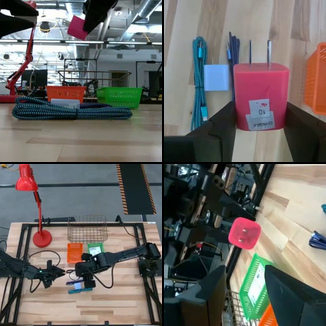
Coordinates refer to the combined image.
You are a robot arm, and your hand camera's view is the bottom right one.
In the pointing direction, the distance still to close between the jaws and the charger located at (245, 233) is 7 centimeters.
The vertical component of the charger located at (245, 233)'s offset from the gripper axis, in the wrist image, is 1 centimeter up.
